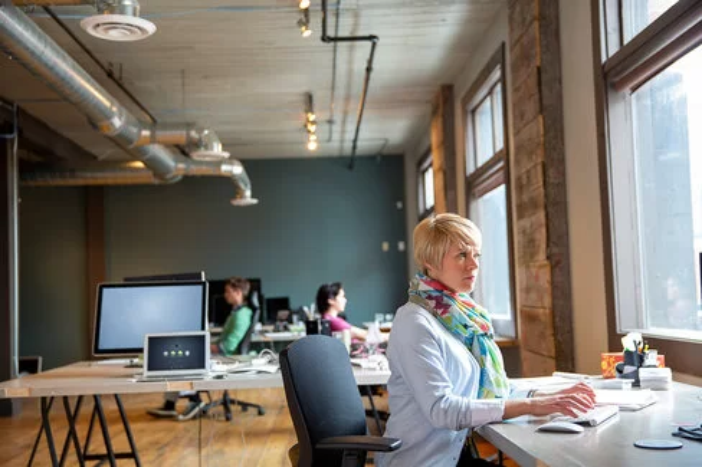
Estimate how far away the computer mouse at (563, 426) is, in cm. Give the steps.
Edges: (537, 427), (583, 429)
Physical span ≈ 11.6 cm
Span in pixels = √((583 − 537)² + (429 − 427)²) = 46 px
Focal length ≈ 890 px
Depth = focal length × physical span / span in pixels = 890 × 11.6 / 46 = 224.4 cm
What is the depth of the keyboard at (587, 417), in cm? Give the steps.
Edges: (560, 420), (615, 405)
Physical span ≈ 15.2 cm
Span in pixels = √((615 − 560)² + (420 − 405)²) = 57 px
Depth = focal length × physical span / span in pixels = 890 × 15.2 / 57 = 237.3 cm
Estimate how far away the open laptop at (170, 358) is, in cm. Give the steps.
Edges: (143, 358), (210, 354)
Physical span ≈ 30.6 cm
Span in pixels = √((210 − 143)² + (358 − 354)²) = 67 px
Depth = focal length × physical span / span in pixels = 890 × 30.6 / 67 = 406.5 cm
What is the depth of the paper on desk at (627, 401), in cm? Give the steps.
Edges: (596, 399), (657, 400)
Physical span ≈ 18.5 cm
Span in pixels = √((657 − 596)² + (400 − 399)²) = 61 px
Depth = focal length × physical span / span in pixels = 890 × 18.5 / 61 = 269.9 cm
